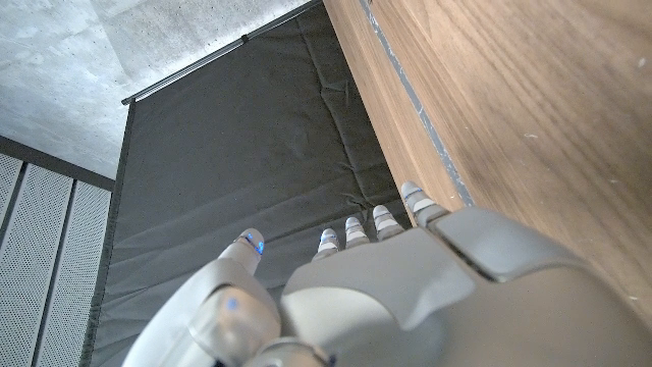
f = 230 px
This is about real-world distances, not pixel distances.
### Between the point at x=402, y=159 and the point at x=102, y=237, how far is it? Use a full sentence.
distance from the point at x=102, y=237 to the point at x=402, y=159 is roughly 1.597 m

### Looking at this photo, what's the depth of the point at x=402, y=159? Use a full sentence.
The point at x=402, y=159 sits 0.398 m from the camera.

### how much further back is the point at x=102, y=237 compared to the point at x=579, y=229
Use a full sentence.
Measured from the camera, the point at x=102, y=237 sits behind the point at x=579, y=229 by 1.113 m.

### What depth does the camera see the point at x=497, y=170 at? Use a full sentence.
In this image, the depth of the point at x=497, y=170 is roughly 0.168 m.

### Distance of the point at x=136, y=170 from the lens? Use a full sentence.
Along the camera's viewing axis, the point at x=136, y=170 is 0.783 m out.

### Checking: how far is the point at x=335, y=103 from my camera right now? Use a full sentence.
The camera is separated from the point at x=335, y=103 by 0.686 m.

### Kindly provide the distance between the point at x=425, y=57 and the point at x=579, y=229. Use a full sentence.
The distance separating the point at x=425, y=57 and the point at x=579, y=229 is roughly 0.176 m.

### I'm checking: the point at x=425, y=57 further than 0.35 m from the camera? Yes or no?
no

